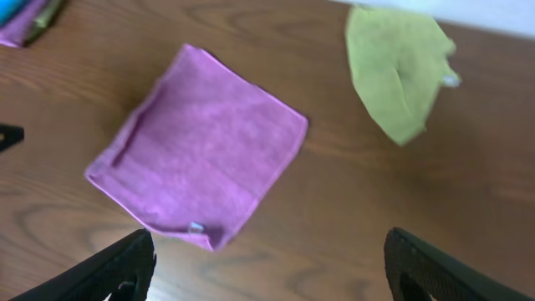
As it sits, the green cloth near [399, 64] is 4.9 cm tall.
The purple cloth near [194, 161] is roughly 27.3 cm across.
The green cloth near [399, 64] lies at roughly 49.1 cm from the camera.
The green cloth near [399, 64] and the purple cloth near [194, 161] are 40.5 cm apart.
